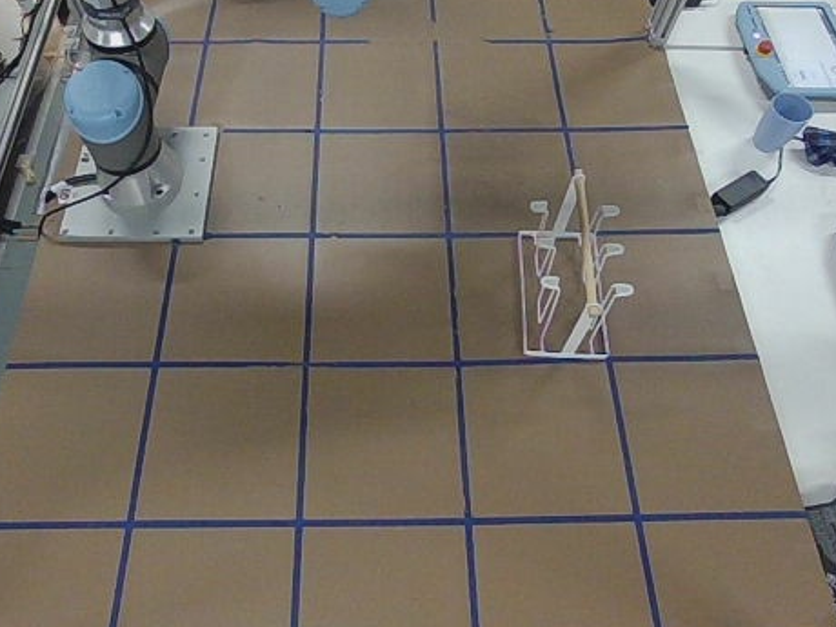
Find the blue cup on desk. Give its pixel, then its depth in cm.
(786, 115), 130.1 cm
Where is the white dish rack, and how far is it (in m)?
(569, 302), 1.107 m
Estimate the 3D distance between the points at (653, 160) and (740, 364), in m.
0.409
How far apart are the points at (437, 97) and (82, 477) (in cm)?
92.1
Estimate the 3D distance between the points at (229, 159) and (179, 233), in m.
0.183
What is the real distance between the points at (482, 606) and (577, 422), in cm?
29.5
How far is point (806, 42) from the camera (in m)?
1.476
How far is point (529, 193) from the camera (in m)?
1.223
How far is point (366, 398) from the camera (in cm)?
103.4
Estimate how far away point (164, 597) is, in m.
0.901
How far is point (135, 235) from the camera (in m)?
1.179
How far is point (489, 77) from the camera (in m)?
1.370
